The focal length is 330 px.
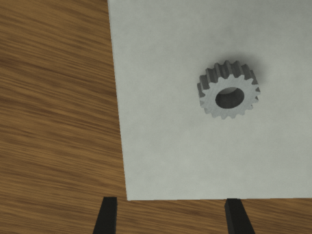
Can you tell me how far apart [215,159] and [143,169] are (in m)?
0.044

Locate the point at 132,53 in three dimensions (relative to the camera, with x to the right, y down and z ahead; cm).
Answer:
(-1.0, -2.8, 14.6)

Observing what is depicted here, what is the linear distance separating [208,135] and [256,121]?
26 mm

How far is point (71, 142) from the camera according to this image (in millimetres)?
264

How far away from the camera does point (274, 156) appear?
0.199m

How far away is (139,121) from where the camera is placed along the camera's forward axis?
0.576ft

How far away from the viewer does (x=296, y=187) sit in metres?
0.223

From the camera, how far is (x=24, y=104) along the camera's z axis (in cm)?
23.4

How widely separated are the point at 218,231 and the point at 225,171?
19.2 centimetres

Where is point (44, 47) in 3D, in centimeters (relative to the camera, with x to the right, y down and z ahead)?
(-6.9, -4.3, 20.2)

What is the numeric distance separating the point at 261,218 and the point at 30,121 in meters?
0.254

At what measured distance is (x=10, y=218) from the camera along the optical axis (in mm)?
344

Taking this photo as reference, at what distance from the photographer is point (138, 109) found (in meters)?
0.169

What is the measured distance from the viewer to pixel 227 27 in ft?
0.455

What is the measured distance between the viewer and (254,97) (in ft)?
0.499

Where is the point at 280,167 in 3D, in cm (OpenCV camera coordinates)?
(7.6, 3.1, 20.7)
